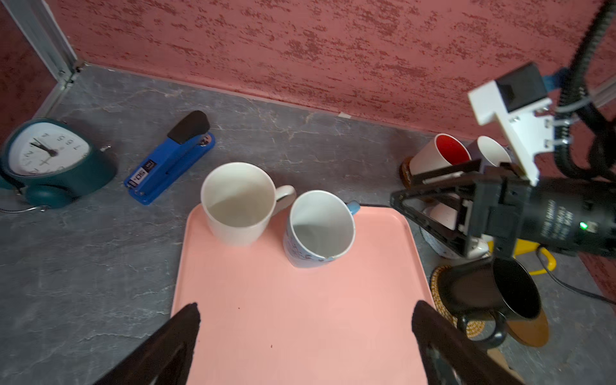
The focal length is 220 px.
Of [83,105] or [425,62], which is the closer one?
[83,105]

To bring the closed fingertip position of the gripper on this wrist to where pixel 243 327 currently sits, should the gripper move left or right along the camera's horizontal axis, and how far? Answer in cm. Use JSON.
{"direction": "left", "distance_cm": 7.8}

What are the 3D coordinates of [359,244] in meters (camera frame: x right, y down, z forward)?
(0.094, 0.087, 0.377)

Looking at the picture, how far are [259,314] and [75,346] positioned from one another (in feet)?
0.626

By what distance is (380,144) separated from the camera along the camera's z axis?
0.522 meters

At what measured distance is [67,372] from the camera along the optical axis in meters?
0.218

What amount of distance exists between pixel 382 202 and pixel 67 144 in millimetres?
489

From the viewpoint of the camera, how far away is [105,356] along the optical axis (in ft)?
0.758

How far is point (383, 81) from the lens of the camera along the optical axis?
0.493 meters

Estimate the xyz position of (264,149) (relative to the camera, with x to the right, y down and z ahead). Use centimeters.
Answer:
(-7.9, -7.5, 41.9)

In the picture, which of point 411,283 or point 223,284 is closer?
point 223,284

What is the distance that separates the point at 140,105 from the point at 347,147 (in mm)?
406

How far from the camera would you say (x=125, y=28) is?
1.249ft

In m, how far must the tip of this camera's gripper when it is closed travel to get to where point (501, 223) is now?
0.182

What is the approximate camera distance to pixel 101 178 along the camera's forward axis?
29.6 centimetres

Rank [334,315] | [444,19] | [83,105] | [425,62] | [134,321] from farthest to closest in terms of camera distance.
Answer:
[425,62]
[444,19]
[83,105]
[334,315]
[134,321]

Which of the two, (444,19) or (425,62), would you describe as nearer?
(444,19)

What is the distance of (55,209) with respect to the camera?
0.279 metres

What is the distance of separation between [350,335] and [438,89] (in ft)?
1.754

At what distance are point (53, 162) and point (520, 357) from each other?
28.90 inches

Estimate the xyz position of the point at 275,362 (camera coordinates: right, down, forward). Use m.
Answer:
(-0.037, 0.197, 0.268)

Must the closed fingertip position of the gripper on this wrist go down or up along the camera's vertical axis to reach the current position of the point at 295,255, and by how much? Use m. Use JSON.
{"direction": "down", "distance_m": 0.026}

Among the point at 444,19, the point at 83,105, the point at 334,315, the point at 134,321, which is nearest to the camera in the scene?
the point at 134,321

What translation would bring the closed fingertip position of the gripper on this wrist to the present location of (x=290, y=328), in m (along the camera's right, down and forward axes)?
(-0.019, 0.121, 0.195)

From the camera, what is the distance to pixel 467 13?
39.0 centimetres

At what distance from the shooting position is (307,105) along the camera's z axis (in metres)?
0.536

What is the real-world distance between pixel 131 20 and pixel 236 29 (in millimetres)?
175
